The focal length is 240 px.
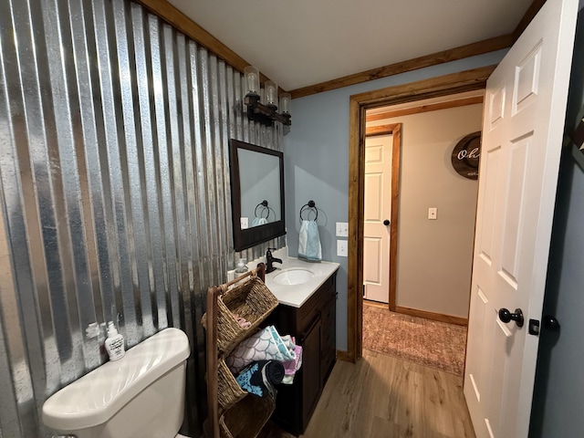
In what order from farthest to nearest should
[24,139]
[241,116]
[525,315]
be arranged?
[241,116] → [525,315] → [24,139]

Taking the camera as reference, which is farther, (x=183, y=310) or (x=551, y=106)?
(x=183, y=310)

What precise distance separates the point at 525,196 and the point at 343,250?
1170mm

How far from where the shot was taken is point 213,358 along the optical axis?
3.20 ft

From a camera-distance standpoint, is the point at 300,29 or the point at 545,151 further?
the point at 300,29

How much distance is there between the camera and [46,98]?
0.73m

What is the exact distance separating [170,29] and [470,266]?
2.99m

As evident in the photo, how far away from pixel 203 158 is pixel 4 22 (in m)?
0.72

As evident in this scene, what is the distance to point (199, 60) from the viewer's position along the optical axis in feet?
4.11

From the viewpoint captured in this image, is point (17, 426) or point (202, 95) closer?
point (17, 426)

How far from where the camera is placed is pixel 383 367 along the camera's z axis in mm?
1934

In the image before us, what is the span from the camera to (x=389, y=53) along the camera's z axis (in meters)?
1.47

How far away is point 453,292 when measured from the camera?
246 cm

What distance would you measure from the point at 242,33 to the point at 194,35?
0.25 m

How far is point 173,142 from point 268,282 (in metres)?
1.00

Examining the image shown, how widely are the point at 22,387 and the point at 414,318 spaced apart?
9.69ft

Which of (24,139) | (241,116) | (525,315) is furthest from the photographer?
(241,116)

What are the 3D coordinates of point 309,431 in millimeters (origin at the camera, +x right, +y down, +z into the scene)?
(107, 1271, 1417)

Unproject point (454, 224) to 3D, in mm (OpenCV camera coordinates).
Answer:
(1637, 60, 2377)

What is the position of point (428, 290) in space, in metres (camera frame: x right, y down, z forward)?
(1.48, 0.78, 2.57)

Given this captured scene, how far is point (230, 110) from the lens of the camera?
1.45 metres

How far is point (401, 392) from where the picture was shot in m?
1.68

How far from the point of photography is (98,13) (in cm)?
84
